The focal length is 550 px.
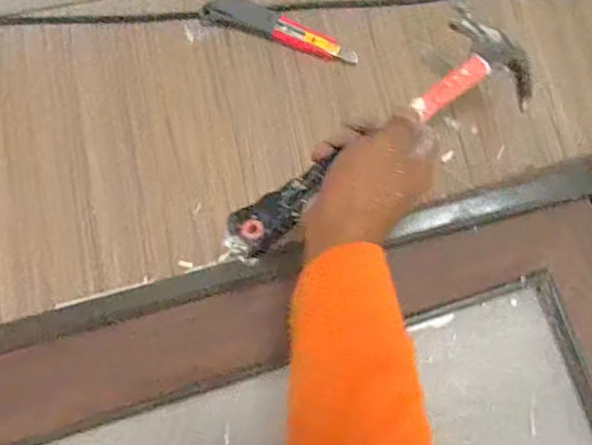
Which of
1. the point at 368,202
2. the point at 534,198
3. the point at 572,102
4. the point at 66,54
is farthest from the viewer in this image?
the point at 66,54

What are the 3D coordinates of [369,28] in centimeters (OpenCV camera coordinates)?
(7.4, -19.4, 53.9)

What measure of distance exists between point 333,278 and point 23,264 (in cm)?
33.7

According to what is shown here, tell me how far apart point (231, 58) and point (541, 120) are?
30.7cm

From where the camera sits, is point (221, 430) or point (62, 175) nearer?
point (221, 430)

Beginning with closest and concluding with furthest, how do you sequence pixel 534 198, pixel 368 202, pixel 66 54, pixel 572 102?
1. pixel 368 202
2. pixel 534 198
3. pixel 572 102
4. pixel 66 54

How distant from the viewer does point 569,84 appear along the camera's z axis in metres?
0.519

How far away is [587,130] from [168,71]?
16.15 inches

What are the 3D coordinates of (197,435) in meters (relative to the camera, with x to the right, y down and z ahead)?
(-0.082, 0.180, 0.478)

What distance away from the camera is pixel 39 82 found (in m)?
0.563

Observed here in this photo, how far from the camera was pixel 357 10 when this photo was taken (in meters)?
0.546

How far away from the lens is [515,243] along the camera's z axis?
49.2 cm

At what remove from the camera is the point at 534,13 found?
1.740 feet

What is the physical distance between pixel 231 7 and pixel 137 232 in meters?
0.238

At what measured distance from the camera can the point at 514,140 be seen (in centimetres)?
50.7

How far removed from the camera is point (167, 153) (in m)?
0.530

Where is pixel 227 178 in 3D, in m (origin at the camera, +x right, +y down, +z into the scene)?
(-0.062, -0.041, 0.519)

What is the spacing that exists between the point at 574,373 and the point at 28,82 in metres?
0.577

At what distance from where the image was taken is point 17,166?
1.799 ft

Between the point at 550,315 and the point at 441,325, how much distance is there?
9.5 cm

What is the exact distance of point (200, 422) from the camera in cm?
47.9
